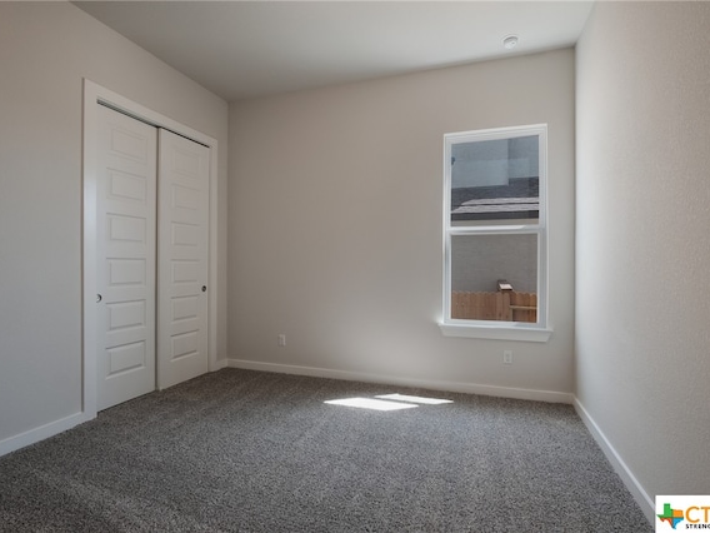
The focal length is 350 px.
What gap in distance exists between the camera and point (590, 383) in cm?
242

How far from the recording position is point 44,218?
2.36 m

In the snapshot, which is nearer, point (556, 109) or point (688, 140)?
point (688, 140)

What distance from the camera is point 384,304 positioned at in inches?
134

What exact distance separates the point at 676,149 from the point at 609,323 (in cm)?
110

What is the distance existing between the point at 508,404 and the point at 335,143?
9.45ft

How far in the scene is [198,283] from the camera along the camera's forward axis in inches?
146

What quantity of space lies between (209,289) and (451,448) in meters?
2.85

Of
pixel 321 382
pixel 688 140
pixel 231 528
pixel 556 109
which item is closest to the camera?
pixel 688 140

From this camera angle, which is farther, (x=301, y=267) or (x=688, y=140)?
(x=301, y=267)

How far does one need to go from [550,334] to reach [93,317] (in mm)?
3590

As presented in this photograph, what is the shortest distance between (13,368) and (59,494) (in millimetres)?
926

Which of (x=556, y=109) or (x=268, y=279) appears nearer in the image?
(x=556, y=109)

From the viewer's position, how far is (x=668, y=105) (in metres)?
1.42

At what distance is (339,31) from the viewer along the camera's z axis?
2.75 metres

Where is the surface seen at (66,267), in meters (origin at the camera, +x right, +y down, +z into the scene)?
(-1.98, 0.00, 2.49)

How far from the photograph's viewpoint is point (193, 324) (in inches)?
144

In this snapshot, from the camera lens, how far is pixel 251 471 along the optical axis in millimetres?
1967

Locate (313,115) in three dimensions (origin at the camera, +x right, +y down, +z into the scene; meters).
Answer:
(-0.43, -1.56, 3.66)

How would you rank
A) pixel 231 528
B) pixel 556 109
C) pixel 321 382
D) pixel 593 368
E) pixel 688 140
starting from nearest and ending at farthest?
1. pixel 688 140
2. pixel 231 528
3. pixel 593 368
4. pixel 556 109
5. pixel 321 382

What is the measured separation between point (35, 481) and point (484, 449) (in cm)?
249

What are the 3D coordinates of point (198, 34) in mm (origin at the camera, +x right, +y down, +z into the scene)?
(-1240, -1840, 2840)

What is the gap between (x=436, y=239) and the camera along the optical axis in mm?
3228
